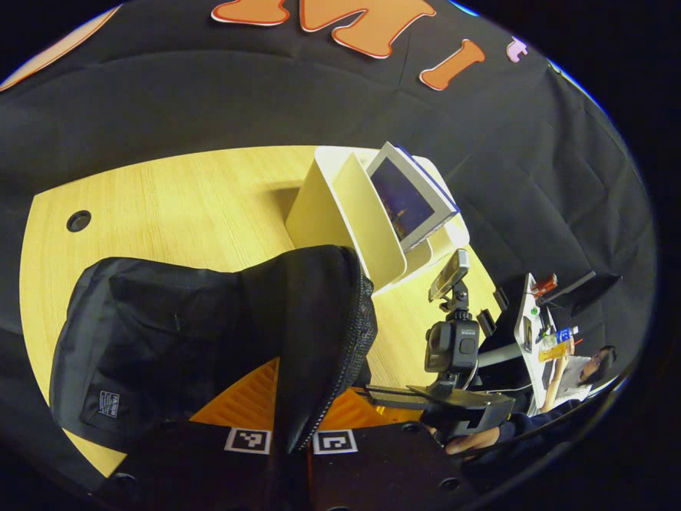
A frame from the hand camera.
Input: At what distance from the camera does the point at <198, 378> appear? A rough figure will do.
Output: Approximately 22 centimetres.
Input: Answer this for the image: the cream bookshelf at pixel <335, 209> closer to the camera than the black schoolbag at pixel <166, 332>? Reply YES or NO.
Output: NO.
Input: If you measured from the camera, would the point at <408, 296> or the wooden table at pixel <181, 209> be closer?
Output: The wooden table at pixel <181, 209>.
